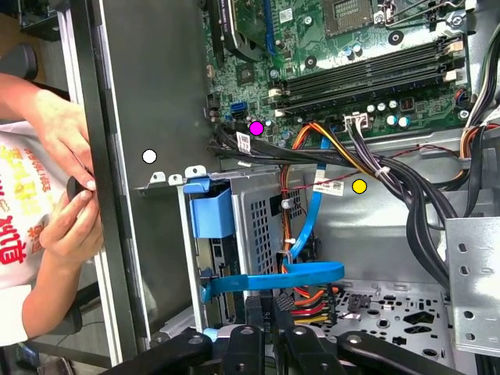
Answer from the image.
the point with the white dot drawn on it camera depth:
25 centimeters
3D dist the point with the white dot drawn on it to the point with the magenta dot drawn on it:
13 centimeters
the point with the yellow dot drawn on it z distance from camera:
30 centimeters
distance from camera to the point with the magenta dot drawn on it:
33 centimeters
